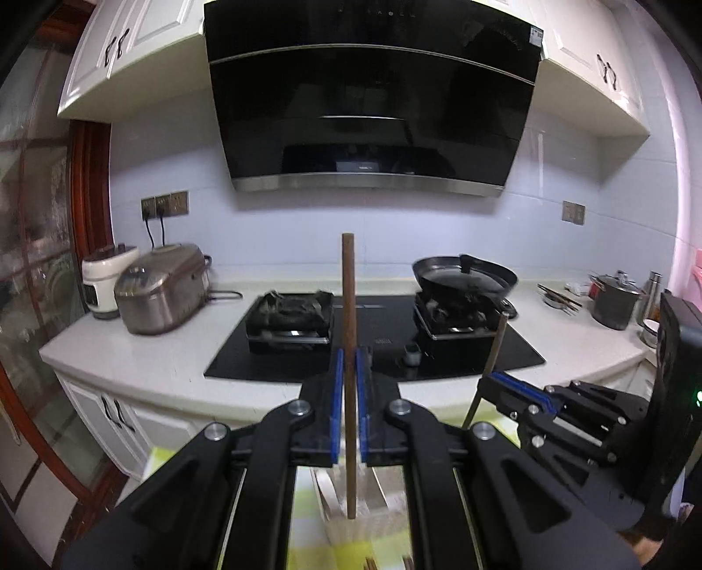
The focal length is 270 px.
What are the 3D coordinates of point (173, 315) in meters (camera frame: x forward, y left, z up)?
(0.662, 0.513, -0.075)

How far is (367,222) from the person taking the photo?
919 mm

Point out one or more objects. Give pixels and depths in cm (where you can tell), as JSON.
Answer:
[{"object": "lidded pot", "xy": [614, 298]}, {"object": "pale utensil holder", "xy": [377, 521]}, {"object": "wok", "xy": [465, 273], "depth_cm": 70.4}, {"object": "brown wooden chopstick", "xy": [349, 284]}, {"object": "black range hood", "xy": [372, 109], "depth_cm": 60.1}, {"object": "black gas hob", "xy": [374, 343]}]

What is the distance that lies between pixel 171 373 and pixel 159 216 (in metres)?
0.718

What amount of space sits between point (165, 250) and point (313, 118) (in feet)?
1.965

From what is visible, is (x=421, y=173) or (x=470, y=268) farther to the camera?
(x=421, y=173)

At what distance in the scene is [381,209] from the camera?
0.902 m

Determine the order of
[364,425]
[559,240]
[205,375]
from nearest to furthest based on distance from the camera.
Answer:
[364,425]
[205,375]
[559,240]

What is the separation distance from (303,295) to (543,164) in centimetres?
108.8

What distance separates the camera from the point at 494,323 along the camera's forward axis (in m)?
0.642

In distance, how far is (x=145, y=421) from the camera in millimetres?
509

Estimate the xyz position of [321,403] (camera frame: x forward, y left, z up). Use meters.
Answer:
(0.086, 0.010, -0.039)

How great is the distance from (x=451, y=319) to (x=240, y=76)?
83.8 centimetres

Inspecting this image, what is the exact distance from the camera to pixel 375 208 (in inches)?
35.51

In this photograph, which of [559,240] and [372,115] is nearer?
[372,115]

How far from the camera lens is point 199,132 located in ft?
2.533

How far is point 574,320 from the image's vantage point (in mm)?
712

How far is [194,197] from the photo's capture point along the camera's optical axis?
0.861 m
